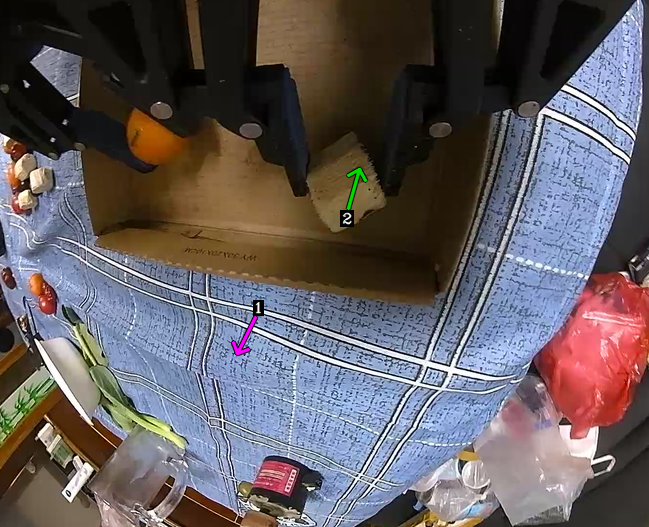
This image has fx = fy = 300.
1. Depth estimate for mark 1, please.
Roughly 0.190 metres
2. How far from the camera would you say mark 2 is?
Roughly 0.105 metres
